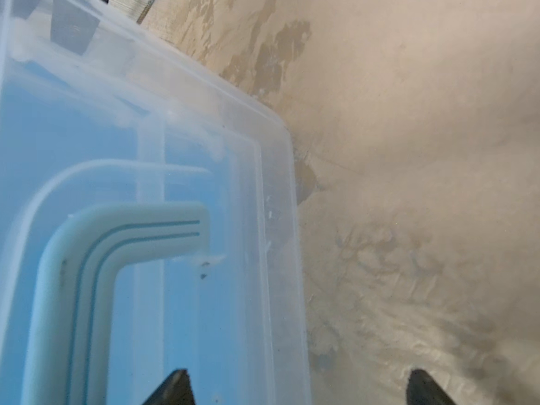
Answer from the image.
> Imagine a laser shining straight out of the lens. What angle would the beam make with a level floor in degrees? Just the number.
33
